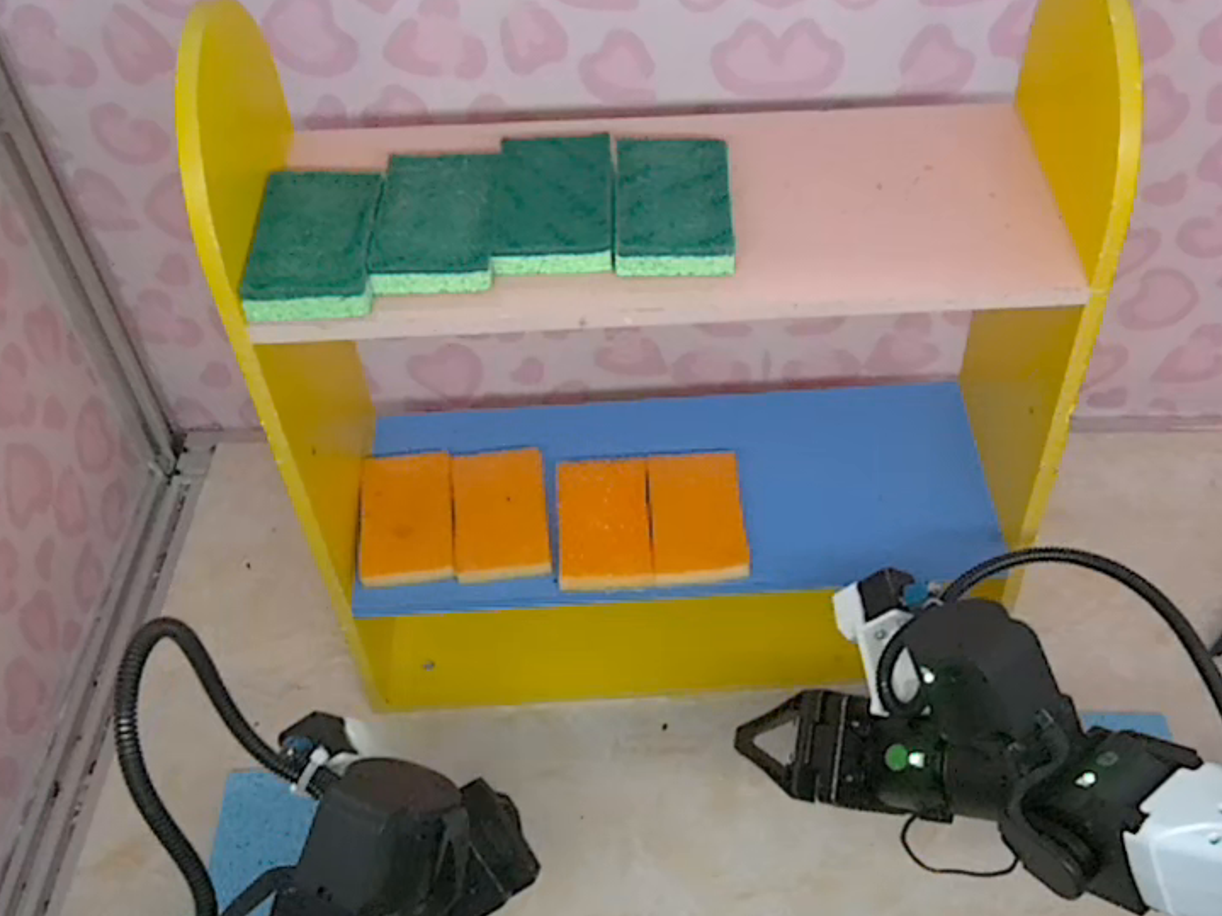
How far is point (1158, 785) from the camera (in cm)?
61.8
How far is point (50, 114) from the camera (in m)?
1.006
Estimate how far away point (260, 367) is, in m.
0.743
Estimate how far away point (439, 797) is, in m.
0.611
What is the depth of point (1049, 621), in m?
1.087
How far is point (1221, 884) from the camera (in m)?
0.574
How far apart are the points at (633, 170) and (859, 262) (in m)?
0.152
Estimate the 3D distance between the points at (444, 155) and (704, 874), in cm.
53.7
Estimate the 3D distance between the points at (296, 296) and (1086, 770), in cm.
50.0
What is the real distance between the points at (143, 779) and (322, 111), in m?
0.633
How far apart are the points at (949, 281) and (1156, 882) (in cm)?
35.4
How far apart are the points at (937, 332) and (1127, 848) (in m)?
0.671
